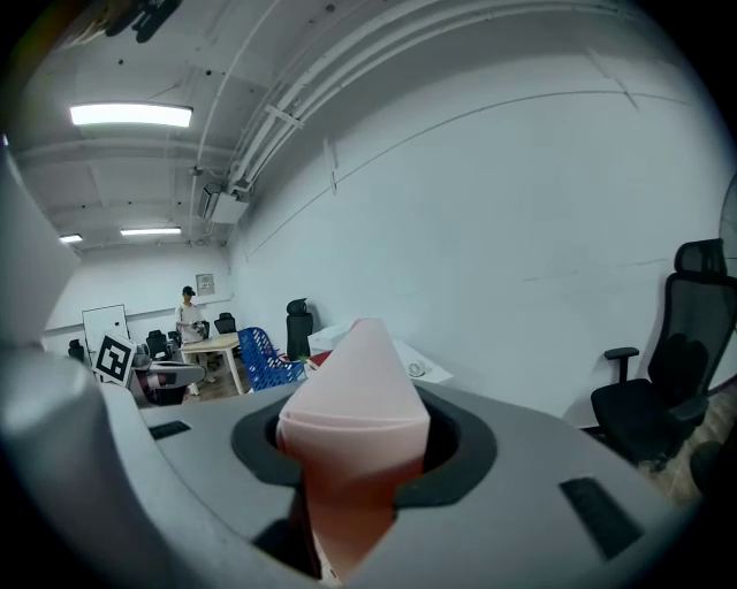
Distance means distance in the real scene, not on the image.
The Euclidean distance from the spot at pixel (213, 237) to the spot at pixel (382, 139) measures 477 cm.
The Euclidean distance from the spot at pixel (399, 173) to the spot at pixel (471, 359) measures 136 cm.
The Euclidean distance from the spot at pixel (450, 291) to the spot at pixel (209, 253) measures 558 cm.
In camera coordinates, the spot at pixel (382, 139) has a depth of 113 cm.
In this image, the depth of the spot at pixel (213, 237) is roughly 358 cm.
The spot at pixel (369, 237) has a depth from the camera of 132 cm.
